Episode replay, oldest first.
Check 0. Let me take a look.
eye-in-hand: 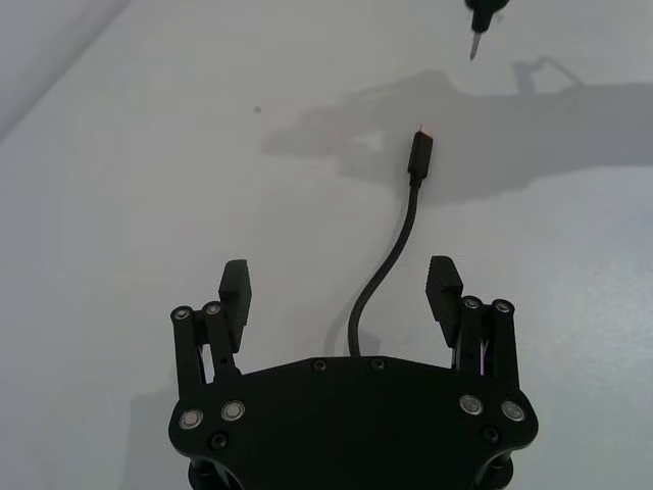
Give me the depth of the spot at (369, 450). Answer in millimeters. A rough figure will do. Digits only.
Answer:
95
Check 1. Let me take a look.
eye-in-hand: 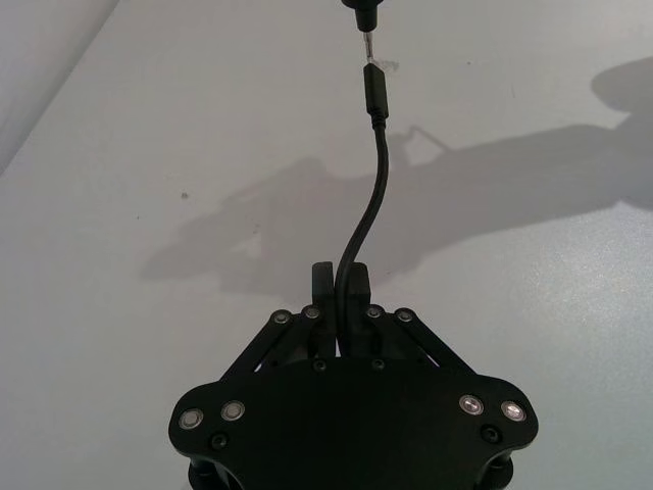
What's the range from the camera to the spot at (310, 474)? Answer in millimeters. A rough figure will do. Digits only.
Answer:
91
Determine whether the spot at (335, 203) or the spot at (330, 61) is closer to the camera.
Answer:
spot at (335, 203)
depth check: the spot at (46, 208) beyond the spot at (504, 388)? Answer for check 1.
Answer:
Yes.
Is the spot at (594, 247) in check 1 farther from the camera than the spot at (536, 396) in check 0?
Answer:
Yes.
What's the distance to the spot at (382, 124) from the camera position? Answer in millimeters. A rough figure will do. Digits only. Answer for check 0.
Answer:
287
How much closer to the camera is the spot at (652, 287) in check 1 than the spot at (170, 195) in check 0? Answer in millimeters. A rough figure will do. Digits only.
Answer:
55
